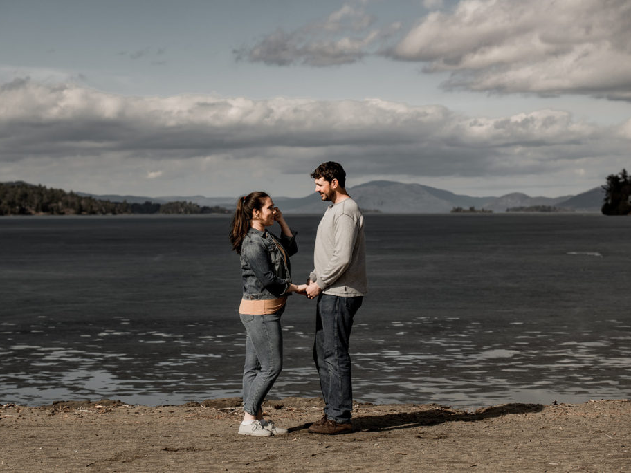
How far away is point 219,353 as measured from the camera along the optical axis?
17678 millimetres

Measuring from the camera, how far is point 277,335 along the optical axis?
8261 mm

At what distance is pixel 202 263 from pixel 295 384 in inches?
1670

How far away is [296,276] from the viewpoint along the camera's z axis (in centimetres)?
4121

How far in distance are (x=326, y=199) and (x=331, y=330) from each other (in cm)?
138

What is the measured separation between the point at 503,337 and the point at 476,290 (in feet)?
46.5

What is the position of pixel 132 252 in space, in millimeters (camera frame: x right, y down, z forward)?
(-16728, 1424, 72676)

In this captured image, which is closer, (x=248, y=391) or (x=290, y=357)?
(x=248, y=391)

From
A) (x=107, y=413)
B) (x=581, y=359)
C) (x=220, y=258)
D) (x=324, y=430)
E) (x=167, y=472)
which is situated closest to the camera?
(x=167, y=472)

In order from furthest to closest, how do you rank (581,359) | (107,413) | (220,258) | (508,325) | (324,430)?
(220,258)
(508,325)
(581,359)
(107,413)
(324,430)

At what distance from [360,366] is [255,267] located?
8.20m

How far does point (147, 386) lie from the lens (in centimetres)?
1396

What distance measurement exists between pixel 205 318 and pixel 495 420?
1569cm

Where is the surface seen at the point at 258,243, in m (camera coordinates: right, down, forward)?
(-0.58, 0.07, 8.02)

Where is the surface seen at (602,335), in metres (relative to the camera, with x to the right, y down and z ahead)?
(7.25, 2.49, 20.21)

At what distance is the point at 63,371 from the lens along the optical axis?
50.7 feet

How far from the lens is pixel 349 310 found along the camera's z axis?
27.1 ft

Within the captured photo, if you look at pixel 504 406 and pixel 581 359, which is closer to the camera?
pixel 504 406

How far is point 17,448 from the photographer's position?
8089 millimetres

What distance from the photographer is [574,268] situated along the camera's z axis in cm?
4644

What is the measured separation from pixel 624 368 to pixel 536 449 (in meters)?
8.57

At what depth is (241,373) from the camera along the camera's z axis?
15008mm

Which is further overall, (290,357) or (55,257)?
(55,257)
